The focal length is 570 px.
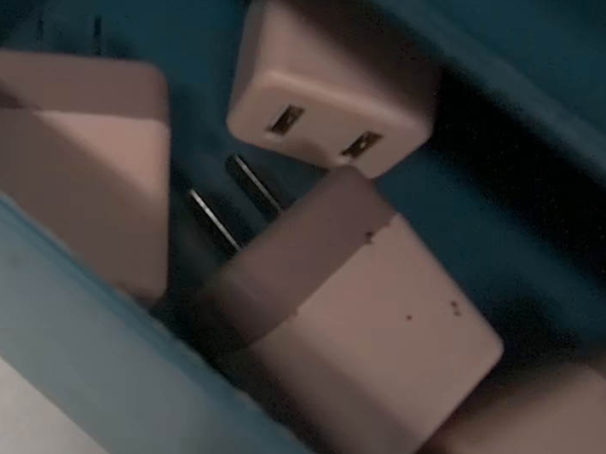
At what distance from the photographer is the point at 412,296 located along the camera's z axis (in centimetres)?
14.3

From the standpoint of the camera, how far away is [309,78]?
155 mm

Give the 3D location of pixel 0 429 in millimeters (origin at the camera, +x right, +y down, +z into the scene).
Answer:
(-97, 63, 166)

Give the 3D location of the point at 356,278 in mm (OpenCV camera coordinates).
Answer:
(10, 11, 138)

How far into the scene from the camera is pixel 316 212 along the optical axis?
0.141 m

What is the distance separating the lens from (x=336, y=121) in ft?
0.528

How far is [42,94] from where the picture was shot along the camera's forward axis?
0.124 m

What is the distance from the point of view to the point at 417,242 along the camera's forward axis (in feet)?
0.474

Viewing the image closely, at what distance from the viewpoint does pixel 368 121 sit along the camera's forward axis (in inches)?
6.33

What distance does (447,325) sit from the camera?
14.6 centimetres

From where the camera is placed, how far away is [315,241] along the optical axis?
138 mm
